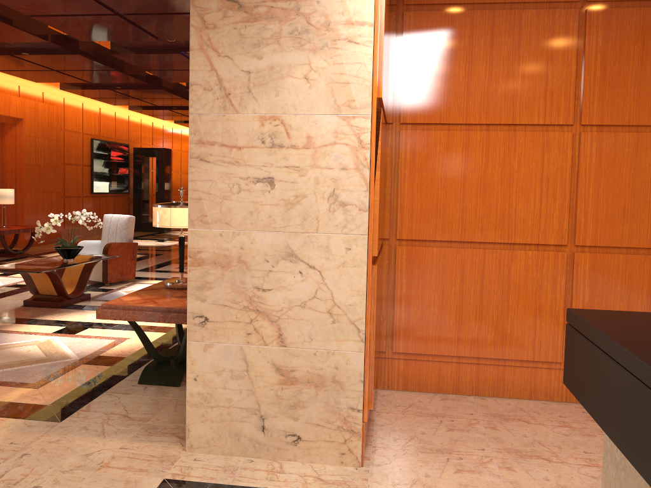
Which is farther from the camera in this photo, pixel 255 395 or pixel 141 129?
pixel 141 129

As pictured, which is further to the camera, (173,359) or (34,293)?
(34,293)

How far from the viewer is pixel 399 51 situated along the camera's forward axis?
3.87 m

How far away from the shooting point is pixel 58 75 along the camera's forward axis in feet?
32.4

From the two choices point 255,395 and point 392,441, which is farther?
point 392,441

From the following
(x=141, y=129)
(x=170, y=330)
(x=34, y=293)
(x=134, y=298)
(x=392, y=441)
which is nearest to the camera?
(x=392, y=441)

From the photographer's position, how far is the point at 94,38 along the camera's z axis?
724 centimetres

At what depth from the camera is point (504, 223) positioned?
3.82m

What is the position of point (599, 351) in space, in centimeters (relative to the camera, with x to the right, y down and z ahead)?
(56, 27, 116)

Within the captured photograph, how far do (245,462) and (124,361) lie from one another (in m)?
2.01

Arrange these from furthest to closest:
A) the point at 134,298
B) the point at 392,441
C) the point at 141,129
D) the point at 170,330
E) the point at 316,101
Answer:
the point at 141,129
the point at 170,330
the point at 134,298
the point at 392,441
the point at 316,101

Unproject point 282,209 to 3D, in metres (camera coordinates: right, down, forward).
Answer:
(-0.22, -0.06, 2.87)

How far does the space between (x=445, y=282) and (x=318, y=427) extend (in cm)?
146

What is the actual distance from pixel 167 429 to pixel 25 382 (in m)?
1.42

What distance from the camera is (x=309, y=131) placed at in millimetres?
2832

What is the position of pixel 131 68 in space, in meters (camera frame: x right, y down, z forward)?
(-3.36, -2.66, 9.78)

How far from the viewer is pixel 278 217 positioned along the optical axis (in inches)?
113

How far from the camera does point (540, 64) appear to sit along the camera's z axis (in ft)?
12.2

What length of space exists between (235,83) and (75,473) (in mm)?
2091

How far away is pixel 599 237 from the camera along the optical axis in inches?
147

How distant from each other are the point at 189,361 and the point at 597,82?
3.08 metres

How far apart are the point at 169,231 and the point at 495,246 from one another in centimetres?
1445

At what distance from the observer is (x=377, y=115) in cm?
288
